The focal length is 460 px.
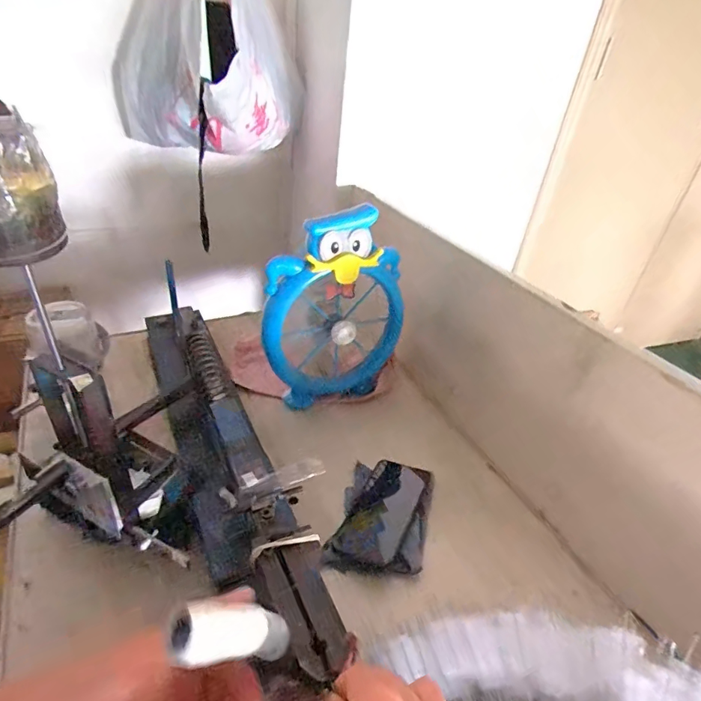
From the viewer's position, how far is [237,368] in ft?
2.707

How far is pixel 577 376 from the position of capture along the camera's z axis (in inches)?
21.96

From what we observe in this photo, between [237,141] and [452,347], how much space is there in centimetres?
57.8

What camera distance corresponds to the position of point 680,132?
1698 mm

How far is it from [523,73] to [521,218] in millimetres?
462

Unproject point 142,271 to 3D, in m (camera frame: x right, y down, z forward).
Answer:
(-0.582, -0.221, 1.297)

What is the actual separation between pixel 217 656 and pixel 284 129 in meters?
1.026

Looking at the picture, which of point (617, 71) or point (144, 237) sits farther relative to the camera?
point (617, 71)

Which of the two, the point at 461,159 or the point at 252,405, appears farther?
the point at 461,159

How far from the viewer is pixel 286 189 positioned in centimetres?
133.9

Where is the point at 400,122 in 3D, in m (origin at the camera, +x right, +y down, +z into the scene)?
(0.116, -0.532, 1.082)

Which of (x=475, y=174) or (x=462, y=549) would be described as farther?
(x=475, y=174)

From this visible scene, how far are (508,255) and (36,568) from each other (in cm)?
155.4

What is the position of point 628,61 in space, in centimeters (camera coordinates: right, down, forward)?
(90.2, -93.6, 150.2)

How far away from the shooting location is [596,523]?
0.531 metres

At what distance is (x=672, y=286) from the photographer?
2193 millimetres

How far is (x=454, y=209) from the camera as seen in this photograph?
4.676ft

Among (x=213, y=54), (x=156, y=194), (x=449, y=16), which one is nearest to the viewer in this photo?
(x=213, y=54)

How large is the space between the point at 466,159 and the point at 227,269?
0.796 metres

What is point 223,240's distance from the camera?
4.673 feet

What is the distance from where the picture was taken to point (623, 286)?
2109 mm

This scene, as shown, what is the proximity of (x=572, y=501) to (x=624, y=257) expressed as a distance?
6.043 feet

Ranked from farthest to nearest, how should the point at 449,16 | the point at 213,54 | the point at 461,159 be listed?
the point at 461,159
the point at 449,16
the point at 213,54
